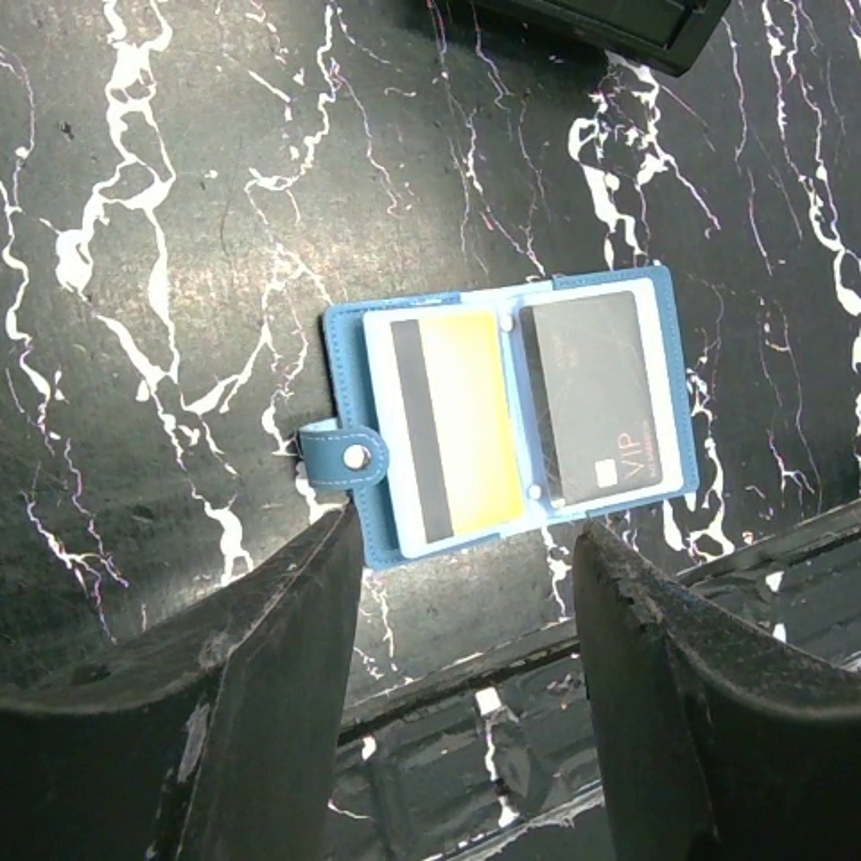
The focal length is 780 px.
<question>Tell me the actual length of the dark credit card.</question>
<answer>84mm</answer>
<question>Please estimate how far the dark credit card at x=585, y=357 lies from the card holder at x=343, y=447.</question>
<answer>115mm</answer>
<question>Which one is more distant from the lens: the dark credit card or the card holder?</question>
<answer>The dark credit card</answer>
